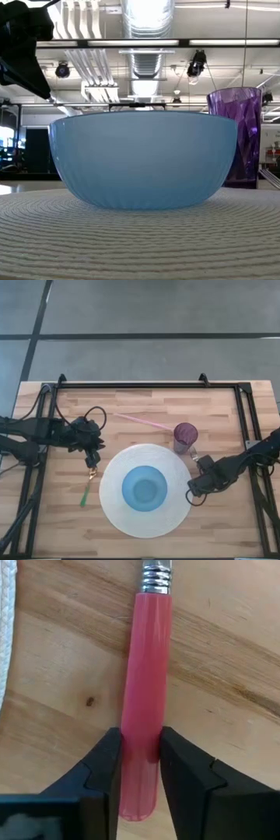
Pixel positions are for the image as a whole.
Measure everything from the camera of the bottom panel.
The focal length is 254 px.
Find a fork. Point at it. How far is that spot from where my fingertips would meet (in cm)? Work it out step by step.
Where the fingertips would meet: pixel (145, 740), depth ~ 10.9 cm
Fork: pixel (145, 693), depth ~ 9.7 cm
Ahead = object depth - fingertip depth = 9.7 - 10.9 = -1.2 cm
Right of the fingertips ~ -0.1 cm
Down from the fingertips ~ -2.0 cm
Distance = sqrt(ahead**2 + right**2 + down**2) = sqrt((-1.2)**2 + (-0.1)**2 + (-2.0)**2) = 2.3 cm
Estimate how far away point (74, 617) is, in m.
0.10
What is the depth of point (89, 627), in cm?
9.6
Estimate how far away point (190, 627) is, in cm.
9.6
